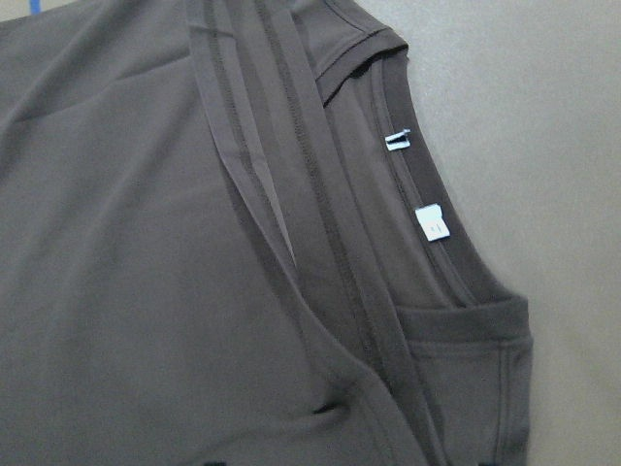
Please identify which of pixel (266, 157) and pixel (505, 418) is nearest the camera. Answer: Pixel (505, 418)
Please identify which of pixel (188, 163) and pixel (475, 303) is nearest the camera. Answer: Pixel (475, 303)
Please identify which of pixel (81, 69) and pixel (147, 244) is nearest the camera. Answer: Pixel (147, 244)
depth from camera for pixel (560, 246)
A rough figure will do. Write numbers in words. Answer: Two hundred twenty-eight millimetres
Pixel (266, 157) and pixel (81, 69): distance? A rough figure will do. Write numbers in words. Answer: One hundred eighty millimetres
